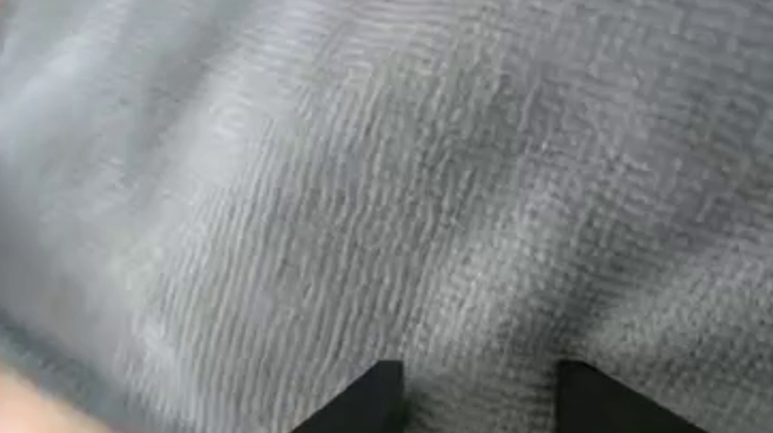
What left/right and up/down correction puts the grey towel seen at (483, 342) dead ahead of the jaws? 0.1 centimetres left / 1.1 centimetres up
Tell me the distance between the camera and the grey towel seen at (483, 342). 10.2 centimetres
